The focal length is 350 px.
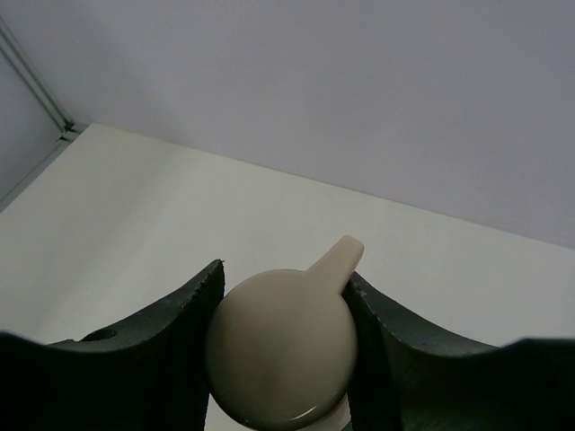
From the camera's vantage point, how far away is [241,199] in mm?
657

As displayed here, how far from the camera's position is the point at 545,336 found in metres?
0.49

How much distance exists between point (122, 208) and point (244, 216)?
0.23 metres

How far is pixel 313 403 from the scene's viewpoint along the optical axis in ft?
0.30

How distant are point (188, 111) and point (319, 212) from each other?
0.30m

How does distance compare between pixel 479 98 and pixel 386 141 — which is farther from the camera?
pixel 386 141

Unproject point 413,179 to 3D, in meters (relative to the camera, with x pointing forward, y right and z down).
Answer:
(0.566, 0.204, -0.064)

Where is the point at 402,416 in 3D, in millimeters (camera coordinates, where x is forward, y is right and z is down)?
(65, 21, 37)

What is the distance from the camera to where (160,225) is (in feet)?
2.08

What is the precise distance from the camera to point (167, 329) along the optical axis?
0.264 feet

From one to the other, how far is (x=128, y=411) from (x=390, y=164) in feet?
1.80

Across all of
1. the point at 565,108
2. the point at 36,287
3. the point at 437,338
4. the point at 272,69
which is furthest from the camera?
the point at 36,287

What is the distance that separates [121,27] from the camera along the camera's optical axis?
0.55 meters

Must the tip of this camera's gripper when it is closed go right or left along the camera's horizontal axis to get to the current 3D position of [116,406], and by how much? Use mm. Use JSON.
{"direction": "left", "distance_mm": 24}

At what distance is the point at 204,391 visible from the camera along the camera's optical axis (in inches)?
4.18

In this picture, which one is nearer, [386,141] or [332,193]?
[386,141]

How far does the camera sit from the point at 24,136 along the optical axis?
764 millimetres

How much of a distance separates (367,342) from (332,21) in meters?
0.42

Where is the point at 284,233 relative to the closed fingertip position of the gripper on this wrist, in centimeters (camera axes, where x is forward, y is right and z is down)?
(46.2, -0.2, 0.5)

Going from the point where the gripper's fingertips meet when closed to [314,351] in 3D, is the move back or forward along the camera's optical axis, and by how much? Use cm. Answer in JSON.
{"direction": "back", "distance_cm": 4.9}

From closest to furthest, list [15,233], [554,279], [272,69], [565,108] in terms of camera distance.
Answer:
[565,108]
[272,69]
[554,279]
[15,233]

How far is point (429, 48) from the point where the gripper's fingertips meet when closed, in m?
0.36

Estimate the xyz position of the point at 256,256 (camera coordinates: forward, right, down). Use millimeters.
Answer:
(587, -51, 63)

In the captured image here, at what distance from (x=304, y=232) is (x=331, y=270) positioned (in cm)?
49.4

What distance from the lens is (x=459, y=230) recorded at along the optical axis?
1.948ft

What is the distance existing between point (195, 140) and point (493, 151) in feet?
1.73

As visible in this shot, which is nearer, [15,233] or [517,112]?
[517,112]
